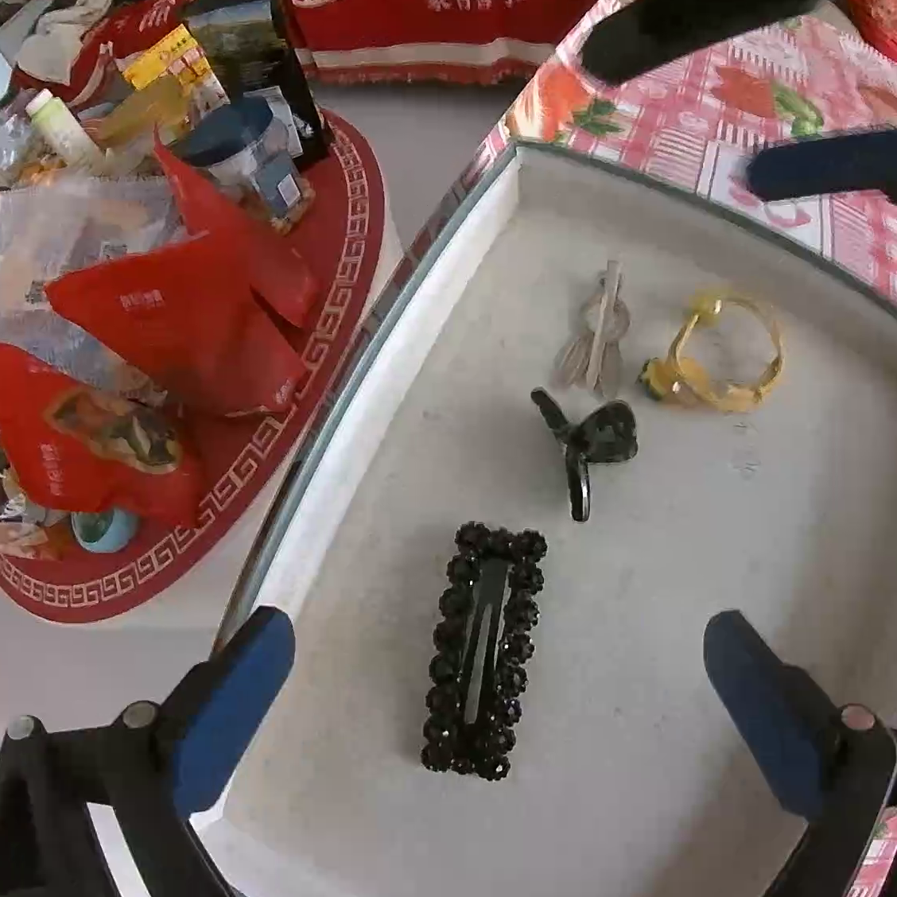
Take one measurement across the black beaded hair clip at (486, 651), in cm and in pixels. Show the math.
True size ≈ 2.7 cm
Opposite edges: (436, 644), (529, 657)
Size in the image = √((529 − 436)² + (657 − 644)²) = 94 px
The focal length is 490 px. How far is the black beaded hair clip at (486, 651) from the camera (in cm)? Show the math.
Distance from the camera = focal length × true size ÷ size in the image = 490 × 2.7 ÷ 94 = 14.1 cm
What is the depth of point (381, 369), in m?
0.142
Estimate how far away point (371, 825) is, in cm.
12.7
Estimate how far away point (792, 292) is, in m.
0.159
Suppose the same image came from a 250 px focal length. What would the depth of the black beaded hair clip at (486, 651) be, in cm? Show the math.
Distance from the camera = focal length × true size ÷ size in the image = 250 × 2.7 ÷ 94 = 7.2 cm
